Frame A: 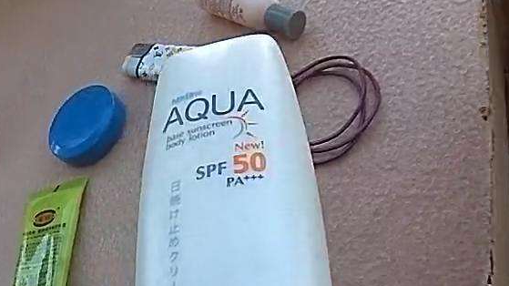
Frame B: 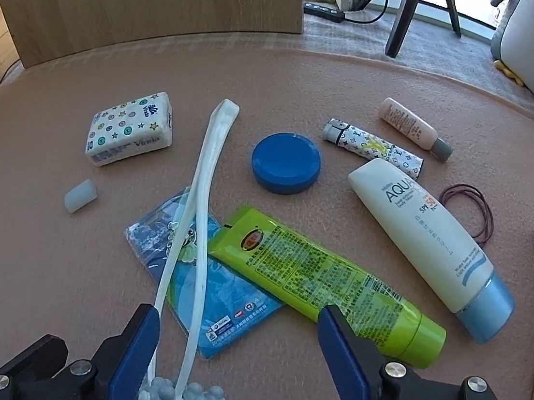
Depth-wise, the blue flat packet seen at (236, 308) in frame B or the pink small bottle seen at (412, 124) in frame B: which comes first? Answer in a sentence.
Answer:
The blue flat packet is in front.
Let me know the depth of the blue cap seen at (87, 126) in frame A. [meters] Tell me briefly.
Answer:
Around 0.314 meters.
